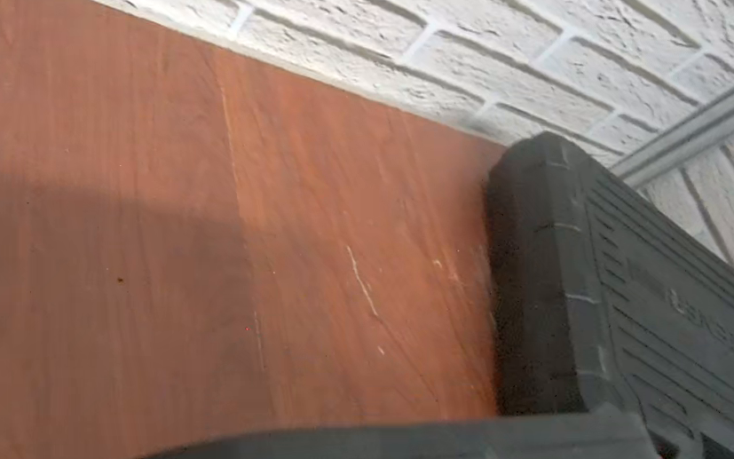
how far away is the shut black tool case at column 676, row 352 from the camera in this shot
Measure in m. Close to 0.536 m.
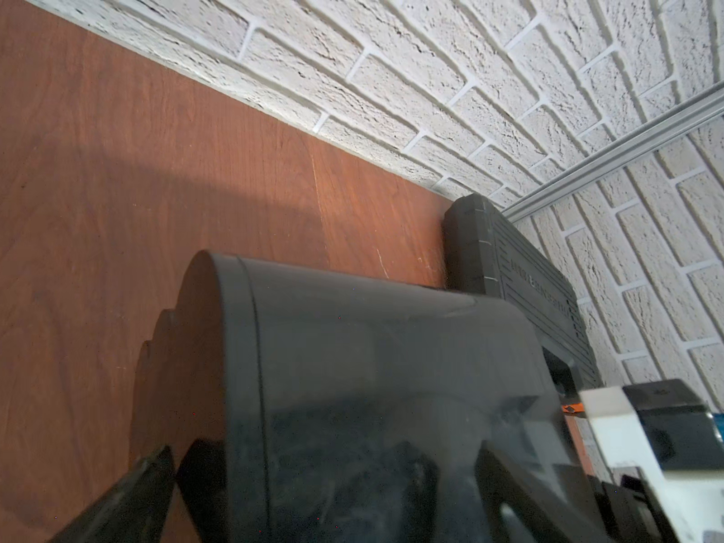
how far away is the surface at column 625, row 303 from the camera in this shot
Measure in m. Close to 0.671 m.
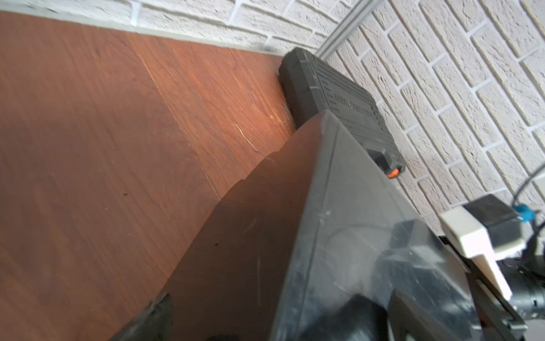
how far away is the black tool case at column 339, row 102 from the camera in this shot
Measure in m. Close to 0.476 m.
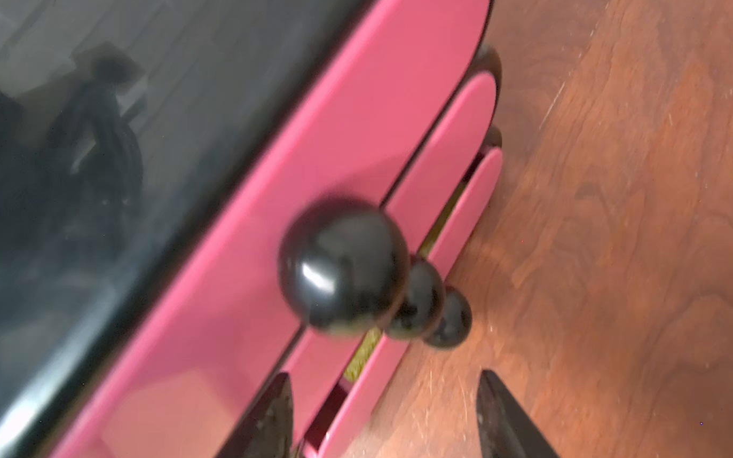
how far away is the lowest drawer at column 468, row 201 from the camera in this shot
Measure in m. Close to 0.180 m.
